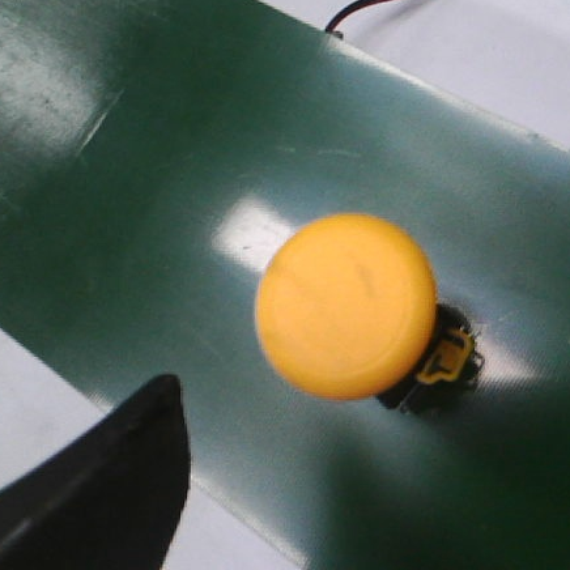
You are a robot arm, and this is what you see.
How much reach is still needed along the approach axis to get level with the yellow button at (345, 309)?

about 0.02 m

